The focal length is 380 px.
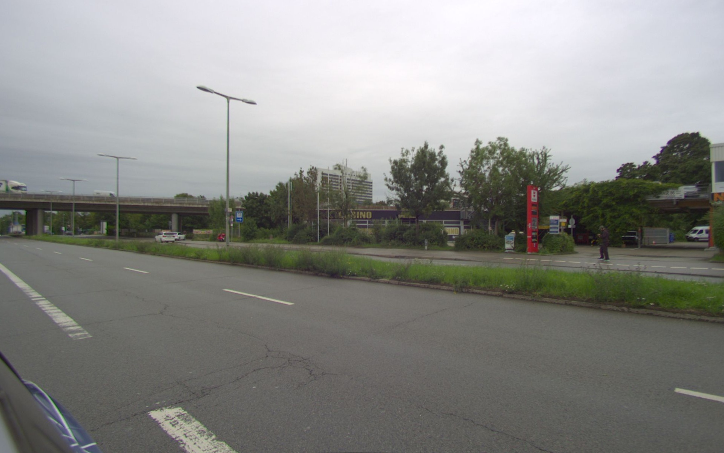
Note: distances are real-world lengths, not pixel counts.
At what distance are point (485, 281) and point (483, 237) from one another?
19.4 m

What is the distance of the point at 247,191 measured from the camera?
63096mm

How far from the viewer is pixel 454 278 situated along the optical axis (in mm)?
8731

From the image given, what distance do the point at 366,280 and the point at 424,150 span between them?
891 inches

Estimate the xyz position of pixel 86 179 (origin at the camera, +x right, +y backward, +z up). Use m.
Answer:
(-38.19, -53.18, 6.20)

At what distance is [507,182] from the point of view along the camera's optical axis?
82.7 ft

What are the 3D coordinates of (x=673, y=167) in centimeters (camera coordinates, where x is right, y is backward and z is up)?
(6238, -7396, 1102)

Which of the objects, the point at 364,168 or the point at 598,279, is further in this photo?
the point at 364,168

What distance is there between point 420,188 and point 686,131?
7955 cm

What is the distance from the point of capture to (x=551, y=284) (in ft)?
24.1

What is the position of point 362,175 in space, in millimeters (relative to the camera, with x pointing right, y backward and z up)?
(577, -38625, 4952)

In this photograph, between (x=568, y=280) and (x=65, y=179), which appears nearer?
(x=568, y=280)

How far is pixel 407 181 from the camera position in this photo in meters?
30.5

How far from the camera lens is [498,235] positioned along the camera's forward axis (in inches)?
1050

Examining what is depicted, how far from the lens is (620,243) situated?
119 feet

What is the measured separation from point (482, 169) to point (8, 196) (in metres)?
92.5

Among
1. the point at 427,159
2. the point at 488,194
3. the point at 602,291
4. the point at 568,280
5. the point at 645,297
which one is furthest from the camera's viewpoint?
the point at 427,159

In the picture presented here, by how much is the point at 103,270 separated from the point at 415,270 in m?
11.6

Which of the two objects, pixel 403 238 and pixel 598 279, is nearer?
pixel 598 279

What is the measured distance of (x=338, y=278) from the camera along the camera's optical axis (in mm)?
10420

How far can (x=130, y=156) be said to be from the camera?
36627 millimetres

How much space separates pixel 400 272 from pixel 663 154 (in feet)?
305

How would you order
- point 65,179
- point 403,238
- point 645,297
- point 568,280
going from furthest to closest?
point 65,179, point 403,238, point 568,280, point 645,297
